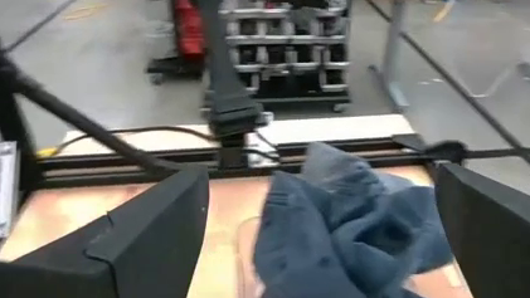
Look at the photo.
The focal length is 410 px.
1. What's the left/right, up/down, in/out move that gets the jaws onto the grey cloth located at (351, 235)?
5.6 cm to the right, 18.8 cm down, 21.9 cm forward
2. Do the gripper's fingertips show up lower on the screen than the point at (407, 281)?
no
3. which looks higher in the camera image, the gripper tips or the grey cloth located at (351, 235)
the gripper tips
